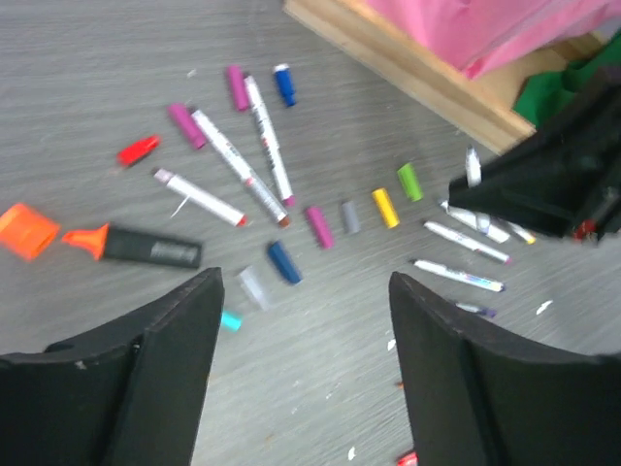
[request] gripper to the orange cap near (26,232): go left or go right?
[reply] left
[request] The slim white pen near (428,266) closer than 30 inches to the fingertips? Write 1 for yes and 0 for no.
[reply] 1
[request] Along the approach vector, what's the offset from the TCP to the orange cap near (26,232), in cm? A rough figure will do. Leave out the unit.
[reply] 9
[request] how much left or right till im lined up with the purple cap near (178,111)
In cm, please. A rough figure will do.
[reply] left 11
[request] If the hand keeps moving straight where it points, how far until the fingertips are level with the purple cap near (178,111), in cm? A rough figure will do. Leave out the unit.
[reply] 21
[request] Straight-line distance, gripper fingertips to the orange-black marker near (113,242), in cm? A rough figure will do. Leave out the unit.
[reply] 20
